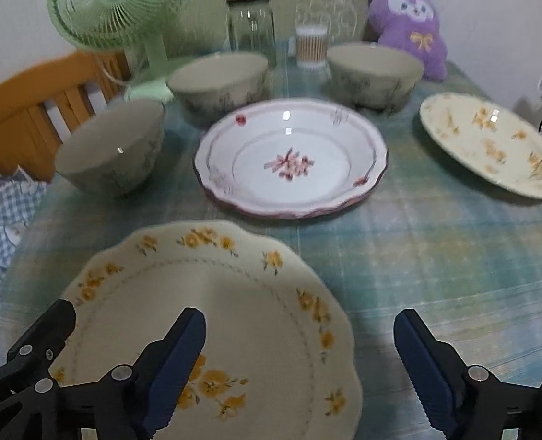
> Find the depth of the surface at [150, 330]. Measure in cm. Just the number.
18.6
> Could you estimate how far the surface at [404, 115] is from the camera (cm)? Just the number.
34.6
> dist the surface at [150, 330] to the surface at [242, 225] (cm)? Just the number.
11.3
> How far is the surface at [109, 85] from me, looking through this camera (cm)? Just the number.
55.2
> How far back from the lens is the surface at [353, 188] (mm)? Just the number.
222
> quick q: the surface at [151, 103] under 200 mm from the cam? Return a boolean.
False
